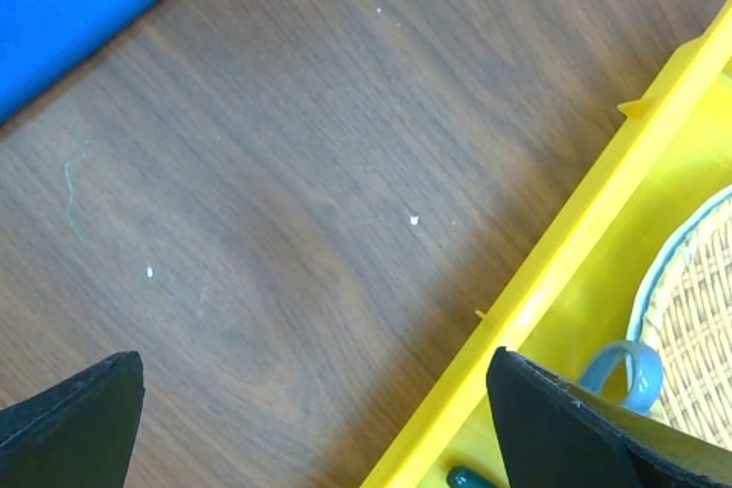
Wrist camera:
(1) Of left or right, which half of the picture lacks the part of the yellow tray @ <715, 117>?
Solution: Left
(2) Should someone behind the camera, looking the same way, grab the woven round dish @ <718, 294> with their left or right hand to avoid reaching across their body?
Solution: Right
